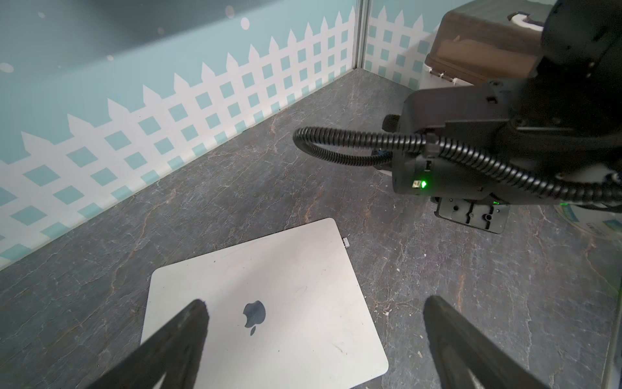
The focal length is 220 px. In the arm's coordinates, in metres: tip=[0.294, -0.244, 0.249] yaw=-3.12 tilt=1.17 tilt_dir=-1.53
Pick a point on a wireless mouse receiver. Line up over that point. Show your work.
Wireless mouse receiver: pixel (345, 241)
Going straight down, the gripper lands at: (325, 360)
Offset right in the image: about 0.039 m
Offset up in the image: about 0.151 m
Image right, in the arm's axes = (cos(yaw), sin(yaw)) = (cos(-3.12), sin(-3.12)) = (-1.000, -0.022)
Image up, in the arm's axes = (-sin(yaw), cos(yaw)) = (0.022, -1.000)
Move = offset right * image right + offset up * image up = 0.039 * (-1.000, -0.022) + 0.151 * (0.022, -1.000) = (-0.036, -0.152) m
New position = tip + move = (0.294, -0.244) + (-0.036, -0.152) = (0.258, -0.396) m
Distance to move = sqrt((-0.036)^2 + (-0.152)^2) = 0.156 m
Lined up before the move (within 0.02 m)? 0.156 >= 0.02, so no
